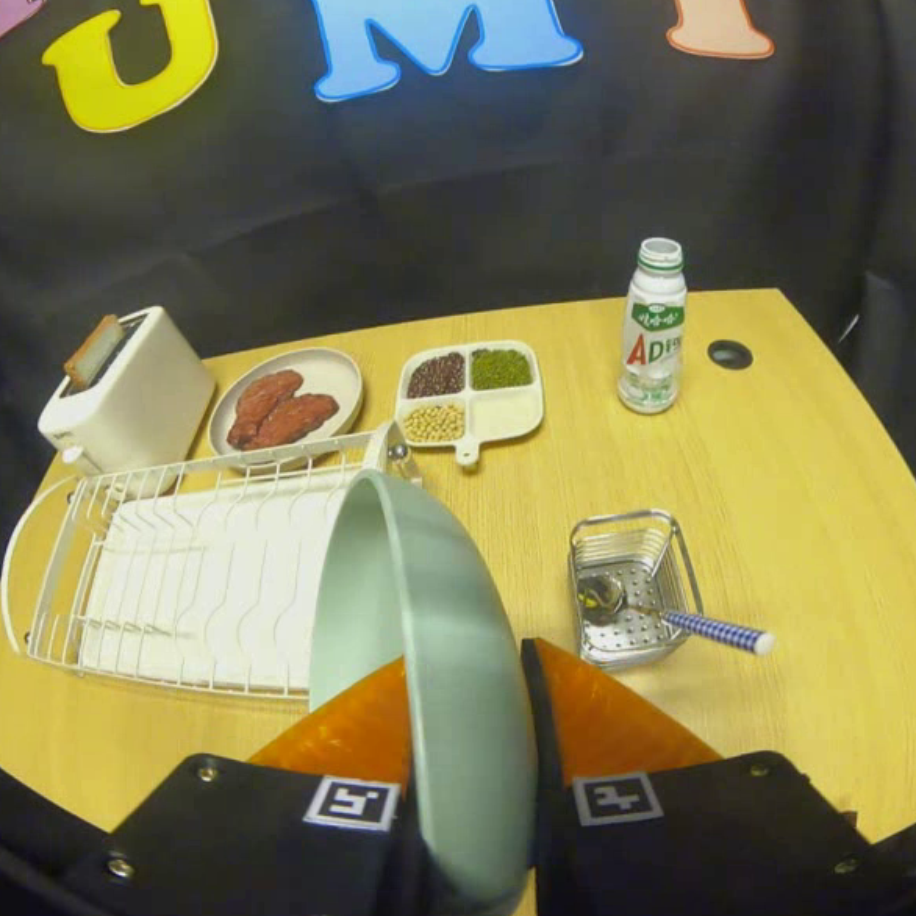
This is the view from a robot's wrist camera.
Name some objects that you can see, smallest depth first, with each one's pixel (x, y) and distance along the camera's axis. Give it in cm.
1. metal wire basket: [644, 551]; 35.9 cm
2. blue handled utensil: [604, 597]; 36.3 cm
3. white plastic bottle: [655, 302]; 40.0 cm
4. white dish rack: [197, 574]; 42.7 cm
5. bread slice: [85, 366]; 42.9 cm
6. white toaster: [147, 405]; 48.1 cm
7. white divided plate: [500, 415]; 52.3 cm
8. white divided plate: [336, 374]; 60.0 cm

